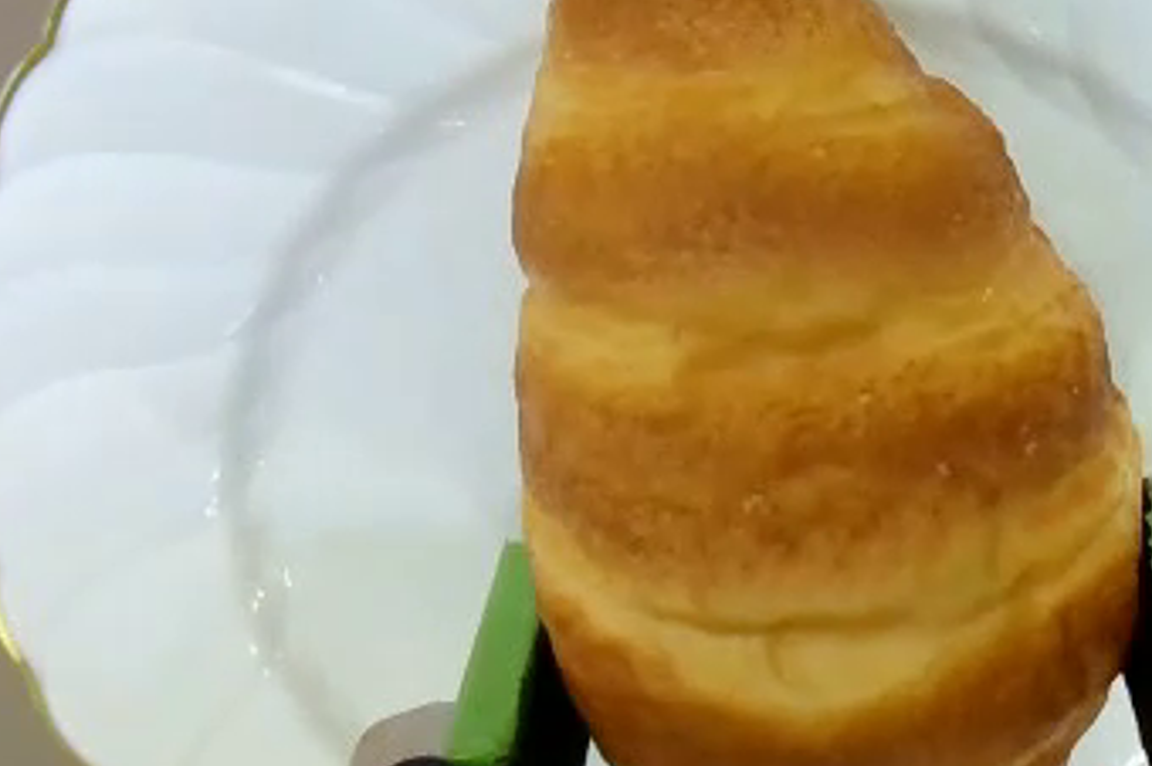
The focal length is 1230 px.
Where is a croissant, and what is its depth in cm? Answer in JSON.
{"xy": [831, 452], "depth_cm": 10.4}
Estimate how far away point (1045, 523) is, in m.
0.111
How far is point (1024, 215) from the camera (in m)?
0.116
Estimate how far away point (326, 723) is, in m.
0.158
